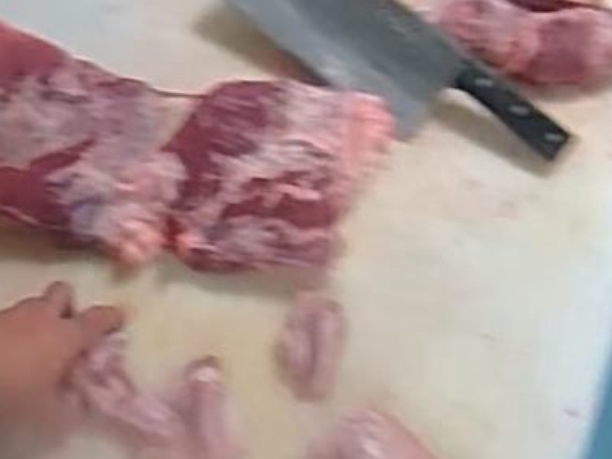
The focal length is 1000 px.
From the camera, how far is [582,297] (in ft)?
3.00

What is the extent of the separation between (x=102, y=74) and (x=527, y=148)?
392 mm

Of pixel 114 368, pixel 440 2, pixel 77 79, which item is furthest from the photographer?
pixel 440 2

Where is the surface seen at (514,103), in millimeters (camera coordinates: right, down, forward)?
(186, -112, 941)

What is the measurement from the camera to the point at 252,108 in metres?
0.86

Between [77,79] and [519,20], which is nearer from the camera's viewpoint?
[77,79]

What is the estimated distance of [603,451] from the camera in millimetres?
1752

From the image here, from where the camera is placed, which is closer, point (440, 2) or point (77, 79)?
point (77, 79)

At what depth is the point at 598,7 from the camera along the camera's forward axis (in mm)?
1010

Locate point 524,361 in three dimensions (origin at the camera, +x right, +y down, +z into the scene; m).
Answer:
(0.181, 0.112, 0.858)

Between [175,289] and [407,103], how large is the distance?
28.6 centimetres

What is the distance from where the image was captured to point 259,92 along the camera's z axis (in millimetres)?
876

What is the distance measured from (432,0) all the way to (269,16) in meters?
0.16

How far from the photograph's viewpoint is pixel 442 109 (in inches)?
37.68

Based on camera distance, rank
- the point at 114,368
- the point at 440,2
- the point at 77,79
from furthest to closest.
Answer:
1. the point at 440,2
2. the point at 77,79
3. the point at 114,368

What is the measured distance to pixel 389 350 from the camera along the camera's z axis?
848 millimetres

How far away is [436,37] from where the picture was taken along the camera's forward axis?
952 mm

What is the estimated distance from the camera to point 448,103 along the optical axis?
3.137ft

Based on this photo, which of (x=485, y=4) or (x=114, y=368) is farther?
(x=485, y=4)

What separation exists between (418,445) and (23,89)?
1.465 ft

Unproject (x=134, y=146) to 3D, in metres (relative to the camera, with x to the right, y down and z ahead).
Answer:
(-0.147, -0.070, 0.851)

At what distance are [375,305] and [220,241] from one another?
0.475 ft

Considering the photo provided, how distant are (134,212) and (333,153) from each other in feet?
0.58
